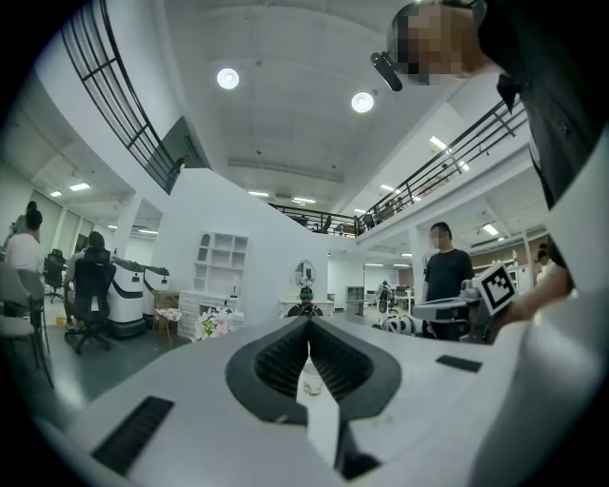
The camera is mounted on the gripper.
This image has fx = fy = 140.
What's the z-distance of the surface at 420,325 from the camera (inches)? Its depth is about 88.0 in.
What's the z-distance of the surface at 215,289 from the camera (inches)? Its depth is about 93.4 in.
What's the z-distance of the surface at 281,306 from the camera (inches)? Its depth is about 94.3 in.
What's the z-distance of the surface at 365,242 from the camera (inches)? Its depth is about 184.3 in.
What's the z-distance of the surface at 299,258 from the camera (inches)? Its depth is about 120.3 in.
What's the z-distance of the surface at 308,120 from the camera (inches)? Its depth is about 157.6 in.
